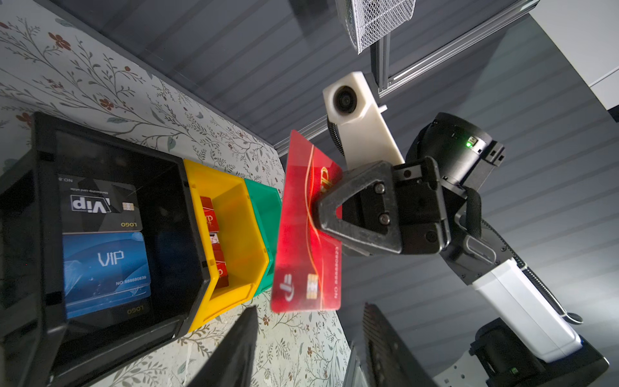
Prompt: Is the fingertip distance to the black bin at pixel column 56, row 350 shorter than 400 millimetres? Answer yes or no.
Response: Yes

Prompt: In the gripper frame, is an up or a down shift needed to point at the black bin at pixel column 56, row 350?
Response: Down

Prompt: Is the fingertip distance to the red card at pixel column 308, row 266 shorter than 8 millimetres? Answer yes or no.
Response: No

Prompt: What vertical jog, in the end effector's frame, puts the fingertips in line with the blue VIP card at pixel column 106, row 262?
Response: Down 57 millimetres

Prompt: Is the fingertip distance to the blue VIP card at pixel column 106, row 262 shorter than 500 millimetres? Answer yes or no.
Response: Yes

